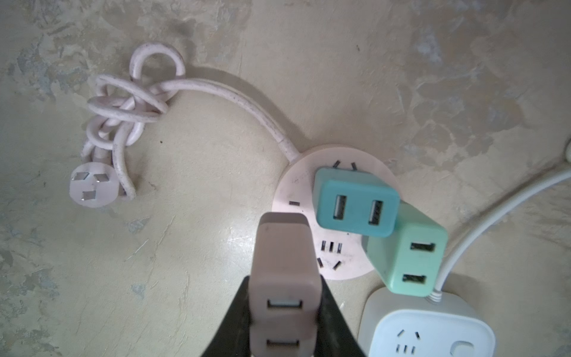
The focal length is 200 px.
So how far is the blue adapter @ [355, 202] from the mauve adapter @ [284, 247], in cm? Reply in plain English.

The actual distance between the blue adapter @ [355, 202] and the mauve adapter @ [284, 247] is close to 4.4 centimeters.

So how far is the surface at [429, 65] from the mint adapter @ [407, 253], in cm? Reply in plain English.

The actual distance between the surface at [429, 65] and the mint adapter @ [407, 253] is close to 13.6 centimeters.

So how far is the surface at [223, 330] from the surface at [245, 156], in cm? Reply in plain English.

The actual distance between the surface at [223, 330] and the surface at [245, 156] is close to 13.2 centimeters.

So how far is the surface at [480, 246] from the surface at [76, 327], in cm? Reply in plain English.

The actual distance between the surface at [480, 246] and the surface at [76, 327] is close to 43.3 centimeters.

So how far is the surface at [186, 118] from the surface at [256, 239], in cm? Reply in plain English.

The actual distance between the surface at [186, 118] and the surface at [256, 239] is close to 13.6 centimeters.

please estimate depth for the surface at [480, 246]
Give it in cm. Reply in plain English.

In this image, the depth of the surface at [480, 246] is roughly 17.8 centimeters.

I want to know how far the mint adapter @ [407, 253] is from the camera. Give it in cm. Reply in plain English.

The distance from the camera to the mint adapter @ [407, 253] is 10.6 centimeters.

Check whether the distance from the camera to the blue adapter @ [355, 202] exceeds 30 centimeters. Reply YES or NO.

NO

